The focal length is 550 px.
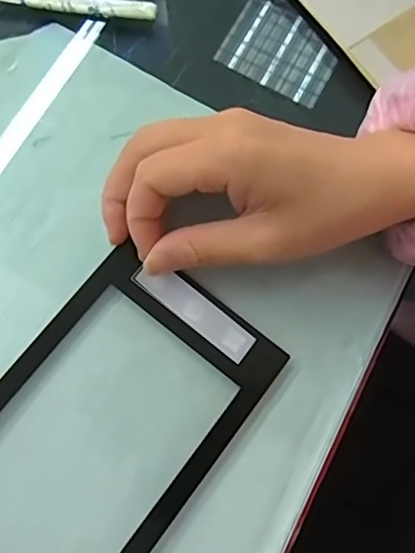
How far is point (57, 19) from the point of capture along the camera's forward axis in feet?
1.02

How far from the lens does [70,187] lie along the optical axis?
0.28 metres

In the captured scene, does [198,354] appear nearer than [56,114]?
Yes

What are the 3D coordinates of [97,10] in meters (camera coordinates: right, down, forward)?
(-0.065, -0.155, 0.311)

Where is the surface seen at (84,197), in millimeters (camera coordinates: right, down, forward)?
(-66, -41, 283)

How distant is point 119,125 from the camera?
302 mm

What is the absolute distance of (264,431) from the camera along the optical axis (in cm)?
27.4

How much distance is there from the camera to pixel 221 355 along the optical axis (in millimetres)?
271

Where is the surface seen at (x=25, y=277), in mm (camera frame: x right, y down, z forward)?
(-93, 1, 271)

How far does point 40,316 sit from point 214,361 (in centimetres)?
8.9

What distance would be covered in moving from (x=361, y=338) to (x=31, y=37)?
248 mm

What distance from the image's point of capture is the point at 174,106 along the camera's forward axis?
312 millimetres

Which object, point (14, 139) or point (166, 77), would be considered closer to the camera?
point (14, 139)

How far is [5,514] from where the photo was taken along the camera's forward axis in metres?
0.24

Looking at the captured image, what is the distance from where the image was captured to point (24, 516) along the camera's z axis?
237 millimetres

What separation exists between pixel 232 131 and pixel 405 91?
0.09 m

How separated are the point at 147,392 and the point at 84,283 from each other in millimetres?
62

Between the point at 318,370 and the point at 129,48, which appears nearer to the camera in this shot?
the point at 318,370

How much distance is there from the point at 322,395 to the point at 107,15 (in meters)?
0.24

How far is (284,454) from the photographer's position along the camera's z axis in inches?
10.64

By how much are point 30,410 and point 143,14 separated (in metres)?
0.23
